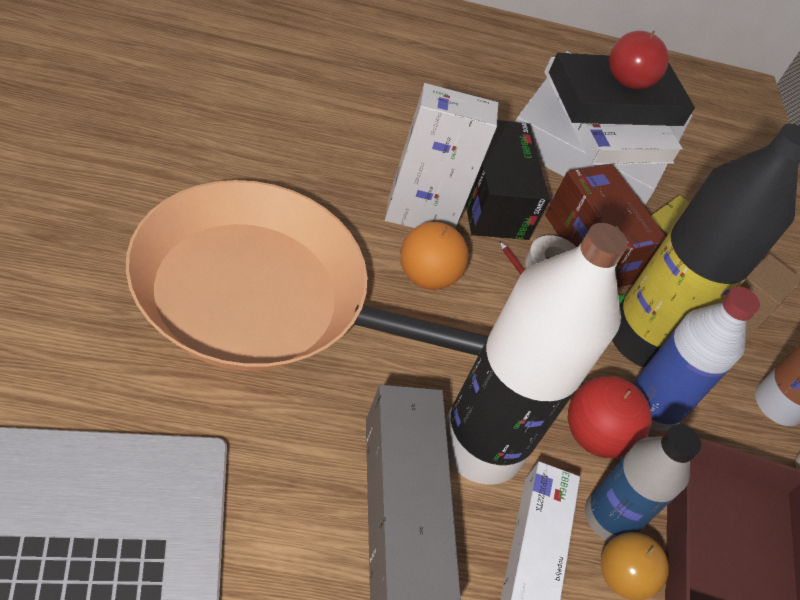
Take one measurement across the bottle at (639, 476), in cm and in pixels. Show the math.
True size ≈ 5.4 cm
Endpoints: (622, 459), (667, 504)
Size in the image = √((667 − 622)² + (504 − 459)²) = 64 px
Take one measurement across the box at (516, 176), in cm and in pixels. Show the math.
True size ≈ 13.4 cm
Endpoints: (494, 236), (532, 136)
Size in the image = √((532 − 494)² + (236 − 136)²) = 107 px
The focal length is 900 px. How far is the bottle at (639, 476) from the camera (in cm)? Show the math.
Distance = focal length × true size ÷ size in the image = 900 × 5.4 ÷ 64 = 75.9 cm
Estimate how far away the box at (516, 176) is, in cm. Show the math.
Distance = focal length × true size ÷ size in the image = 900 × 13.4 ÷ 107 = 112.7 cm
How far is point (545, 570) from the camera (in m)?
0.785
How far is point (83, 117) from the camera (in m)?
1.044
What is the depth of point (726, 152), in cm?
128.5
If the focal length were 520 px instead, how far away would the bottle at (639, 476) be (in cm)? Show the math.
Distance = focal length × true size ÷ size in the image = 520 × 5.4 ÷ 64 = 43.9 cm
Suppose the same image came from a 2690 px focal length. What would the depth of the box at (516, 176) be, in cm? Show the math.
Distance = focal length × true size ÷ size in the image = 2690 × 13.4 ÷ 107 = 336.9 cm
